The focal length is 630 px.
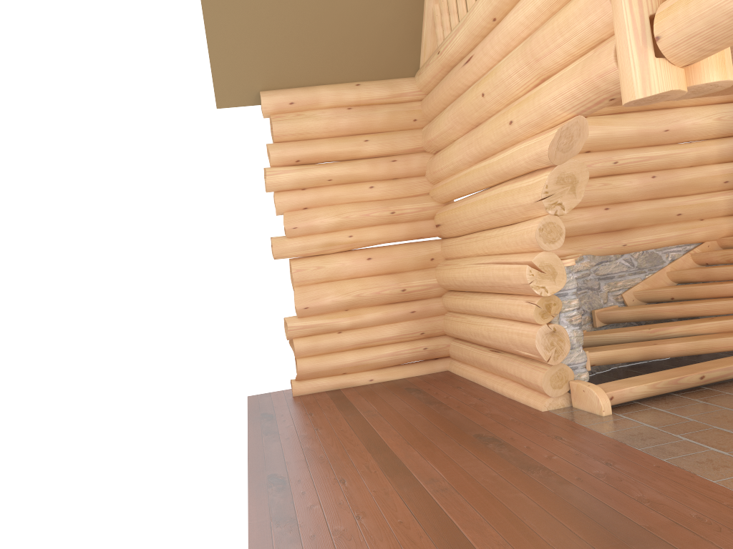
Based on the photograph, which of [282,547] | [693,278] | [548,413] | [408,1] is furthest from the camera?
[408,1]

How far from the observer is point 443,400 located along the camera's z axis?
24.8 feet

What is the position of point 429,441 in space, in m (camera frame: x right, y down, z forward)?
(0.60, 1.58, 5.99)

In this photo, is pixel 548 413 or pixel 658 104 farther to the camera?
pixel 658 104

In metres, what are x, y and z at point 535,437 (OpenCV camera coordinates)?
(1.51, 1.46, 5.68)

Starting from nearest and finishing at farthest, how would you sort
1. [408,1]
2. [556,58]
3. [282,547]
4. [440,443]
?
[282,547]
[556,58]
[440,443]
[408,1]

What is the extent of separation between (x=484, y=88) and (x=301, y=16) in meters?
3.07

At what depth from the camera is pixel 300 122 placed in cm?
900

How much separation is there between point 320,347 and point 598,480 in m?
5.21

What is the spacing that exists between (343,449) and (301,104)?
5.09m

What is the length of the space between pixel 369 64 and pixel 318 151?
1.47 metres

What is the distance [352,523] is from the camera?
4329 mm

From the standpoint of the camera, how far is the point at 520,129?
6.25 meters

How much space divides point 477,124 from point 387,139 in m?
1.97

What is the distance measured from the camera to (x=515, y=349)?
7025 millimetres

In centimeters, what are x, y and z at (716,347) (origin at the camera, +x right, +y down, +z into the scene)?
(379, 80, 688)

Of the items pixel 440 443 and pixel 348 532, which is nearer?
pixel 348 532

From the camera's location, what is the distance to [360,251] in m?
9.39

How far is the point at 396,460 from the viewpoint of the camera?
220 inches

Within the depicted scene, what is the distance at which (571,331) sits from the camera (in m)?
6.59

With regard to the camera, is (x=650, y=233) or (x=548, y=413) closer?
(x=548, y=413)

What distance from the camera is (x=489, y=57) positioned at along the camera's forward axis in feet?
22.5

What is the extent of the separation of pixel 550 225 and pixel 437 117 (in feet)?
9.84
